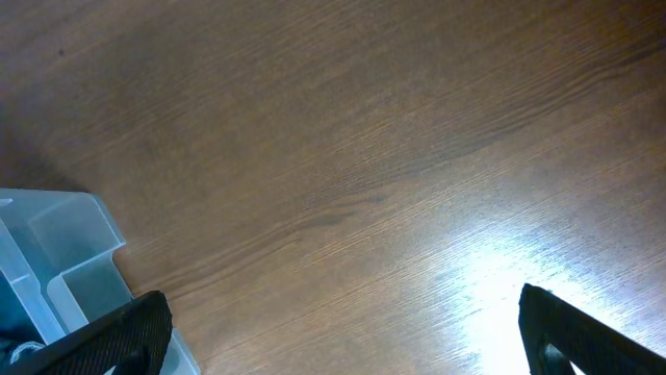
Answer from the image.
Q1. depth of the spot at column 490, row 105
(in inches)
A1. 13.7 inches

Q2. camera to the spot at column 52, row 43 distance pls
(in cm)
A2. 34.7 centimeters

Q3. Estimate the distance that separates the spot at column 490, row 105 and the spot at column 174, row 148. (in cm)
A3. 33.1 centimeters

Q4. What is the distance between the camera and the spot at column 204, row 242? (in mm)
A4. 353 millimeters

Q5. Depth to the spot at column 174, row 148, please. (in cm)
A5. 35.0 centimeters

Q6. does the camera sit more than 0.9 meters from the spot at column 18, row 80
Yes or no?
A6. no

